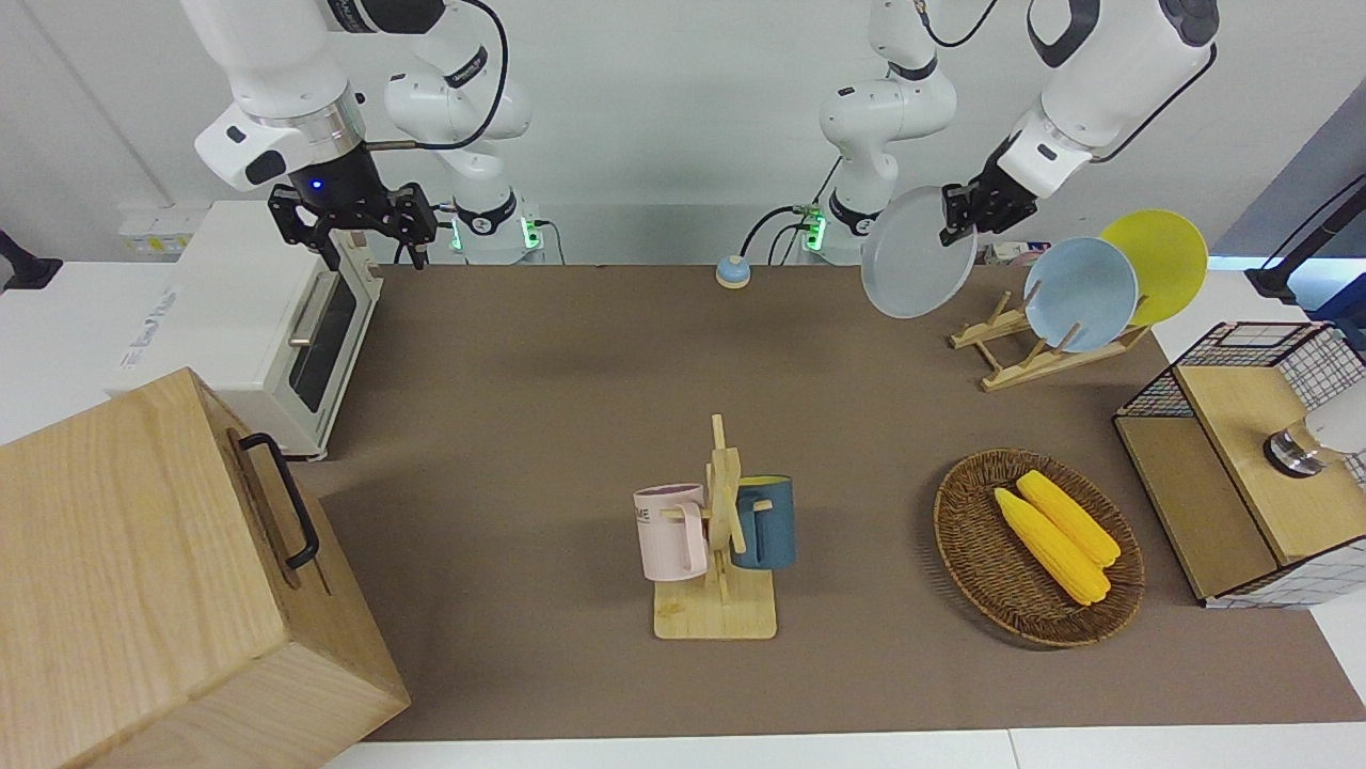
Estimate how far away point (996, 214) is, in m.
0.81
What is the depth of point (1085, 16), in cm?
61.8
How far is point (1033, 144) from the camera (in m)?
0.68
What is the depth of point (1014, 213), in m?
0.83
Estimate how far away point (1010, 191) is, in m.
0.75
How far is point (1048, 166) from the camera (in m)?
0.67
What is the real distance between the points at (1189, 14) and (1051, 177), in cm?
16.2
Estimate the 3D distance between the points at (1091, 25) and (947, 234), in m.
0.29
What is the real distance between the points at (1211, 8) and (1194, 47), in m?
0.04
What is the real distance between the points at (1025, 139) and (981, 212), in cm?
13.7
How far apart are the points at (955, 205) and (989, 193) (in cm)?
3.9
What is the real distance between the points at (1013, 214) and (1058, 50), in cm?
22.1
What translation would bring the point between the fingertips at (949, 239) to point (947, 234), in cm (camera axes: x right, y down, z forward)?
-1.2, -0.2, -2.3
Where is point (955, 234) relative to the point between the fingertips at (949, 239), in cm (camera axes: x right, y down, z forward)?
-0.4, 0.0, -3.1
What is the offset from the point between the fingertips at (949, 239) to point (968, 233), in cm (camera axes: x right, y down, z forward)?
1.2, -0.1, -3.2
